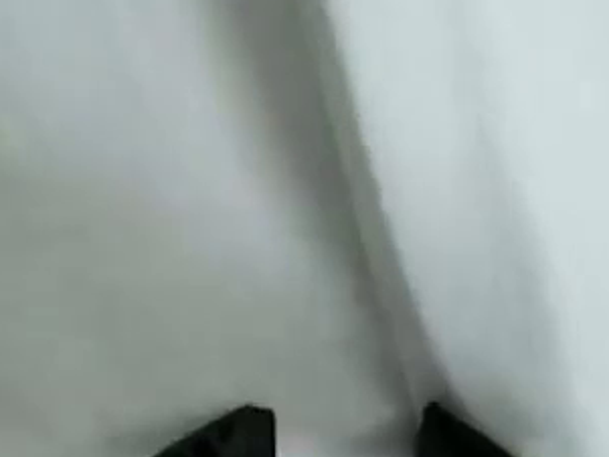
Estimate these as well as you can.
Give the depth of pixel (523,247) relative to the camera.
0.120 metres
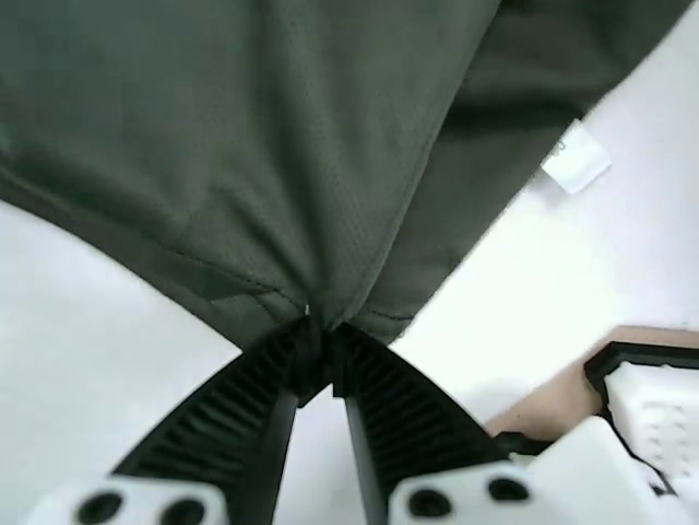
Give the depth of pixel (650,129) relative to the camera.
0.142 metres
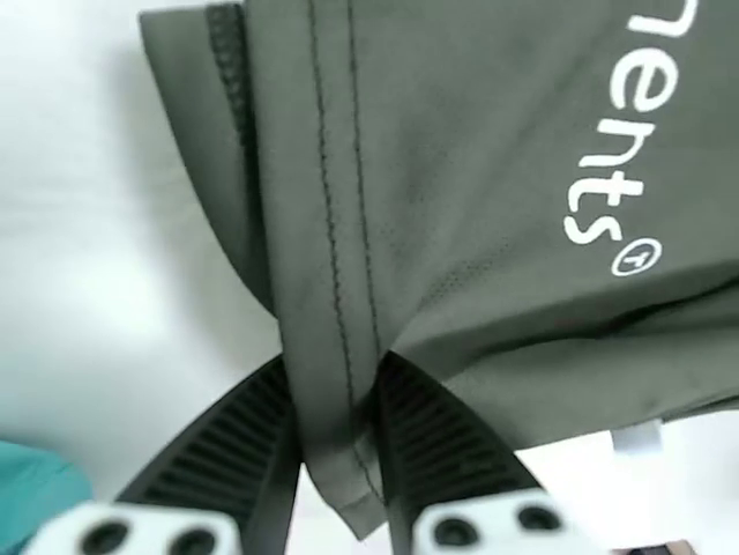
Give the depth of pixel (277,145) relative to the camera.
0.099 metres
